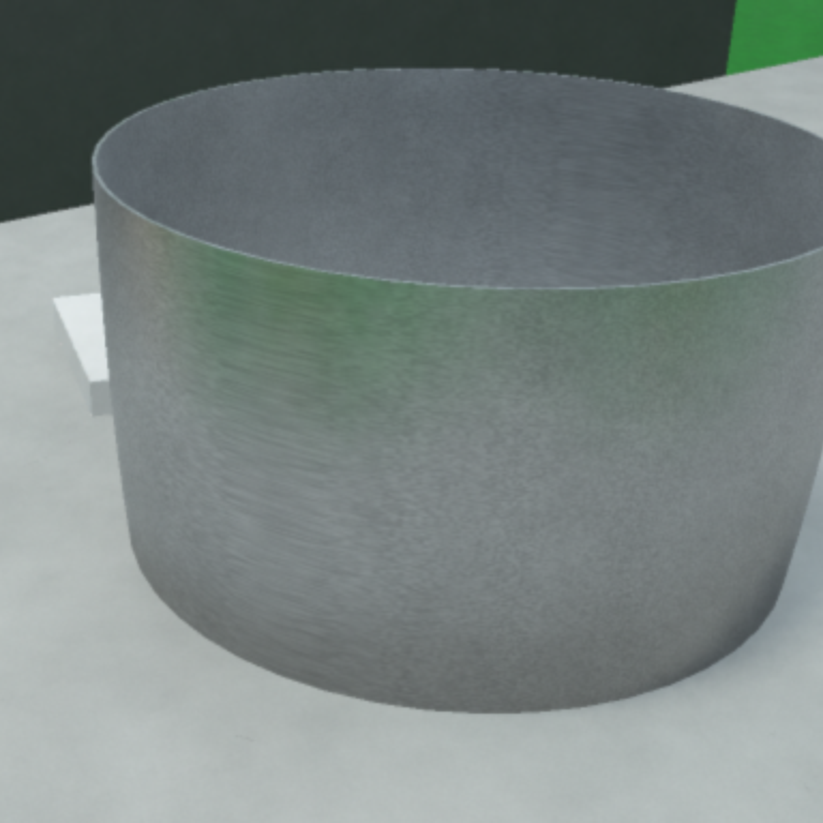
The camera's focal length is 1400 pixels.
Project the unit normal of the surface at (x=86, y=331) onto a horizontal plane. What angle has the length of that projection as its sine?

Approx. 0°.

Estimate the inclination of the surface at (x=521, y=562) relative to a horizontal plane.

Approx. 87°.

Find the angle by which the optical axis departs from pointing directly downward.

Approx. 64°.

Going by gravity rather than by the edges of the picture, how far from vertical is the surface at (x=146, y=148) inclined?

Approx. 0°.

